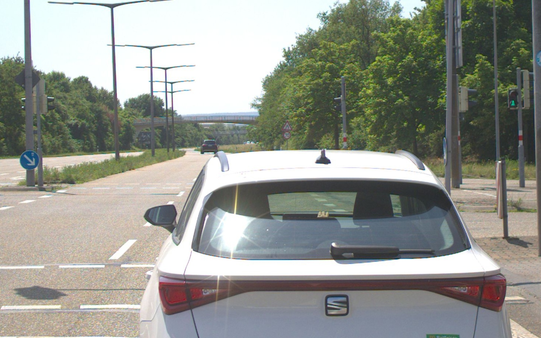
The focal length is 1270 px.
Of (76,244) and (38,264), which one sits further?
(76,244)

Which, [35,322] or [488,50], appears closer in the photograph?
[35,322]

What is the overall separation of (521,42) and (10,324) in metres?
50.2

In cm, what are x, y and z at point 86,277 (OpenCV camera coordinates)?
(-202, 118, 1402)

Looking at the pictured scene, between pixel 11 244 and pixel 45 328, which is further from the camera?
pixel 11 244

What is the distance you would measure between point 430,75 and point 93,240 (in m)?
47.3

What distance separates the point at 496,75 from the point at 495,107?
2097mm

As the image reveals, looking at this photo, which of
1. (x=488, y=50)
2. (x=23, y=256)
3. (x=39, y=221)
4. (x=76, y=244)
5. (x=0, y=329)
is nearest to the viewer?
(x=0, y=329)

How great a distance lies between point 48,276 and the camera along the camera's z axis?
13967 millimetres

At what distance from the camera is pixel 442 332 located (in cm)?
509

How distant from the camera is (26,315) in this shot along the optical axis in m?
10.9

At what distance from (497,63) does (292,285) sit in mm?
53976

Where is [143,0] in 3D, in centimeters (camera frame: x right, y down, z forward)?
(-687, -905, 6852)

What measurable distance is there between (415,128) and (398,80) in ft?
8.43

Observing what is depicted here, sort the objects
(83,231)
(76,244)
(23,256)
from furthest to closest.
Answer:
(83,231) > (76,244) > (23,256)

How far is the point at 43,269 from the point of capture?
48.5 ft

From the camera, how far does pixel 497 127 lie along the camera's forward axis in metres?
59.6

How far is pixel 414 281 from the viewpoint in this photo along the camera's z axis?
16.6 ft

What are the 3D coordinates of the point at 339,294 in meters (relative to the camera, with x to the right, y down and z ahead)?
(0.27, 0.49, 5.01)

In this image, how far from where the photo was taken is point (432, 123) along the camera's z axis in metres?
66.8

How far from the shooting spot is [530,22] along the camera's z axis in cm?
6664

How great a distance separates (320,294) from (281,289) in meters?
0.15

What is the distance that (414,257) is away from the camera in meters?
5.09
